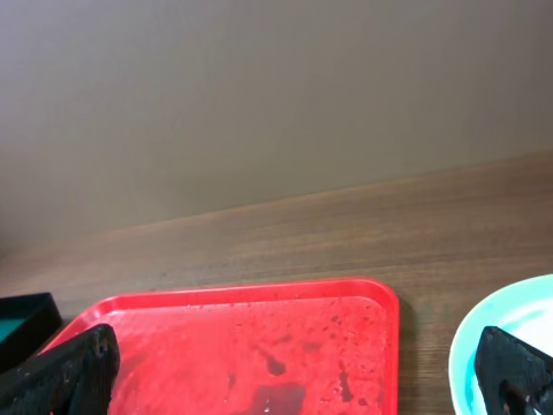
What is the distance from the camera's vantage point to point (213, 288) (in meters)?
0.484

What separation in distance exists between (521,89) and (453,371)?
0.426m

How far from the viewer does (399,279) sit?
383 millimetres

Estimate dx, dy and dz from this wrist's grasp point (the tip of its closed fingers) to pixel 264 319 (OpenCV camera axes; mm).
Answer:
(-17, 82, 295)

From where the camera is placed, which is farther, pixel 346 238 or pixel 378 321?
pixel 346 238

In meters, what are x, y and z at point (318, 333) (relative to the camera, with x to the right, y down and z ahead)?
(0.040, 0.118, 0.348)

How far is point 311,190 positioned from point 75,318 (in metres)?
0.402

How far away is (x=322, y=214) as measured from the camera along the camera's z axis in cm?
56.7

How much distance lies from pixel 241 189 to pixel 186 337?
326 mm

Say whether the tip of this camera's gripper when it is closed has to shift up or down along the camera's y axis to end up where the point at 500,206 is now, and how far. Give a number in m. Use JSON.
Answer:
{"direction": "up", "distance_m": 0.035}

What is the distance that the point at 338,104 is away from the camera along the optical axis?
1.850ft

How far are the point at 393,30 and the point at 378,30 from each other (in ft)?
0.066

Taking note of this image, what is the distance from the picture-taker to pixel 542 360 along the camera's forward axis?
7.0 centimetres

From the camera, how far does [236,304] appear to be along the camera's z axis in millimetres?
430

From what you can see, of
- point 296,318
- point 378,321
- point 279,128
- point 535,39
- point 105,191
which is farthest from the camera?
point 105,191

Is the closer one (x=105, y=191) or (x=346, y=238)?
(x=346, y=238)

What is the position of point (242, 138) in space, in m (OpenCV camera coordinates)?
(-0.056, -0.115, 0.634)

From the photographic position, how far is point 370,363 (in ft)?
0.979

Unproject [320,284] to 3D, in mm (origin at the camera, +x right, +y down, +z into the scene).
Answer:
(48, 81, 393)

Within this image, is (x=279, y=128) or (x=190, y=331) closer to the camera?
(x=190, y=331)

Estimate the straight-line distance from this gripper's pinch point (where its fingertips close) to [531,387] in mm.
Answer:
51

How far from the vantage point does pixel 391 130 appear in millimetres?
561

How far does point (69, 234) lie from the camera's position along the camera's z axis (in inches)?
33.82

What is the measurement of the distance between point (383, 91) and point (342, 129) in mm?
83

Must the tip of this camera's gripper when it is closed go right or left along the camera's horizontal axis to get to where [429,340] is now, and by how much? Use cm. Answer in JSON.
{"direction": "right", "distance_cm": 12.2}

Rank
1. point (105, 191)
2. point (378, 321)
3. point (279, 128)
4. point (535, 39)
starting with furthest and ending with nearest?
point (105, 191), point (279, 128), point (535, 39), point (378, 321)

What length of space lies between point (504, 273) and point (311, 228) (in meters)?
0.261
